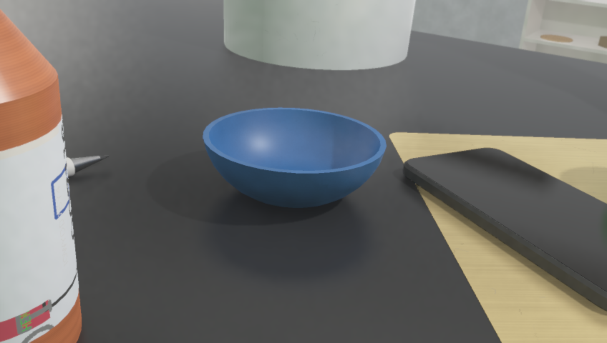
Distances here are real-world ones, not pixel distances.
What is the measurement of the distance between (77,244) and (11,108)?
0.122 metres

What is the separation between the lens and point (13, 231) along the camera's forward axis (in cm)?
17.9

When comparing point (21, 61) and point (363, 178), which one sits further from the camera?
point (363, 178)

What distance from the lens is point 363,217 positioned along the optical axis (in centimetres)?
31.8

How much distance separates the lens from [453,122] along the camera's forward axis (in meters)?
0.466

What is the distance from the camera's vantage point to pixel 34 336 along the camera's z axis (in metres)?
0.196

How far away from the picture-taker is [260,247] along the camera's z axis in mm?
285

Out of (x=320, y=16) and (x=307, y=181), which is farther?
(x=320, y=16)

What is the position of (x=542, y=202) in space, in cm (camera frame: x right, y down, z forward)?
(12.4, 1.6, 32.7)

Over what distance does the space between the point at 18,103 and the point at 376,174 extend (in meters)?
0.234

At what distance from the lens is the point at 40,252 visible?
190 mm

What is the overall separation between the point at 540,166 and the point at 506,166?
0.131ft

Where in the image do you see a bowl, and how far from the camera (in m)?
[293,151], 0.368 m

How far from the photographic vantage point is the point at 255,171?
29.0cm

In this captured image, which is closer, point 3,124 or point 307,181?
point 3,124

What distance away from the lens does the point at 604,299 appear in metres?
0.253

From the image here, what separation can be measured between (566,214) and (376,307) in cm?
12.8

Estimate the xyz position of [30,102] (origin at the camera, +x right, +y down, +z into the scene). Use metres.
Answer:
(-0.075, -0.019, 0.173)
